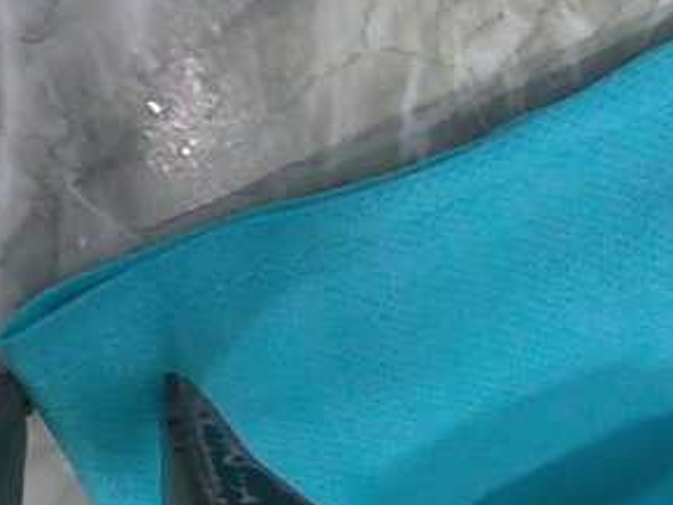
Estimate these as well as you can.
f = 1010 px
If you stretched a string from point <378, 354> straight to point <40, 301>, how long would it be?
Around 0.053m
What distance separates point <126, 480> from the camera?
Around 0.155m
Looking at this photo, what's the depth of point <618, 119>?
Around 0.149m
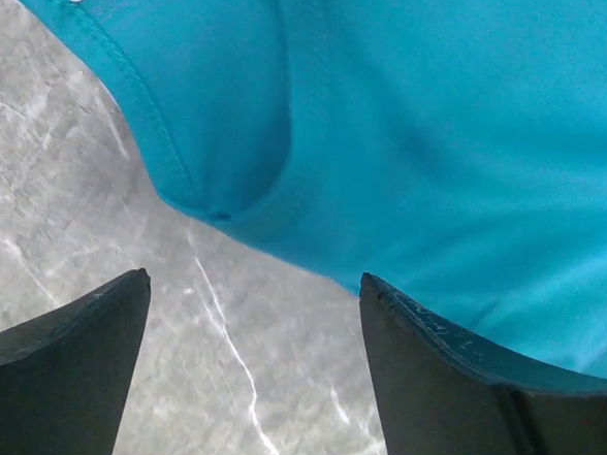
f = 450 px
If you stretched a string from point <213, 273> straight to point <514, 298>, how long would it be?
Around 0.128m
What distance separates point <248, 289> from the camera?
Around 0.194m
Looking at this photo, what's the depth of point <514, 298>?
Around 0.194m
